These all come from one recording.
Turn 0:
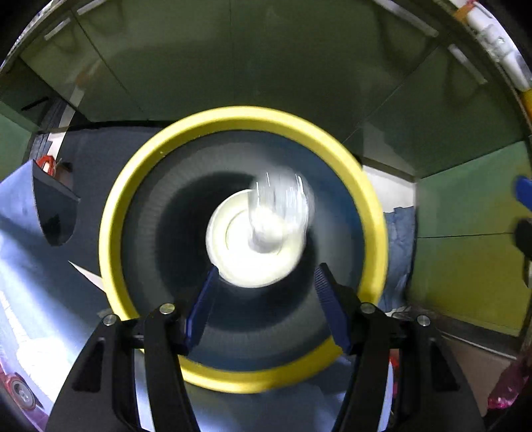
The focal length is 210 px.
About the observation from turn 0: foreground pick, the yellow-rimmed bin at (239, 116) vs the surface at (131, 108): The yellow-rimmed bin at (239, 116)
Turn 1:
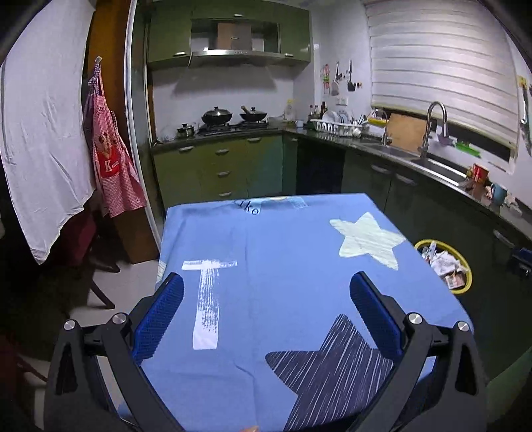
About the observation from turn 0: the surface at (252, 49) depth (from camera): 34.5 cm
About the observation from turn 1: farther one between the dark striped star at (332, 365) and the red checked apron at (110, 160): The red checked apron
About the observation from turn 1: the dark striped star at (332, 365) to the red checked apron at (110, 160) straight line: 131.3 cm
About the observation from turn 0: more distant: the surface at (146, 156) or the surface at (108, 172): The surface at (108, 172)
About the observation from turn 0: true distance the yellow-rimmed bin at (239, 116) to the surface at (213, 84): 47.3 cm
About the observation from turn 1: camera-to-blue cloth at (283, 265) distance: 39.8 cm
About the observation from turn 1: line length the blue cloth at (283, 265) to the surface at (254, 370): 21.6 cm
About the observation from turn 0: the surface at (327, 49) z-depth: 31.0 cm
